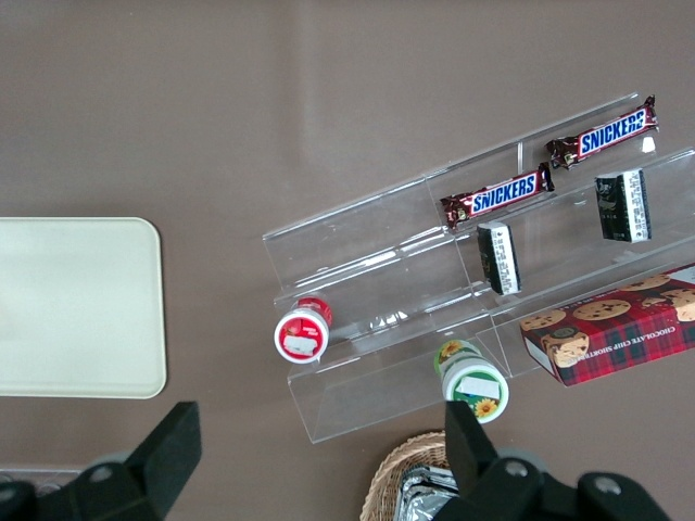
> Assess if point 442,34 is at a larger distance from the camera than point 324,497. Return JSON.
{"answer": false}
> Let me know the depth of point 278,230. Report lengths in cm. Roughly is fine. Return JSON.
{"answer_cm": 58}
> Tell me how far it is between point 324,497 and point 278,230. Report lengths in cm. Roughly is fine. Return JSON.
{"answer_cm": 39}
> Estimate the true distance between point 442,34 and point 383,361. Report lengths in cm. Roughly is fine. Return JSON.
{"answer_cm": 44}
> Taking depth into account, what's the distance between point 292,181 and point 146,75? Report lengths in cm. Roughly is fine. Return JSON.
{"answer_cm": 23}
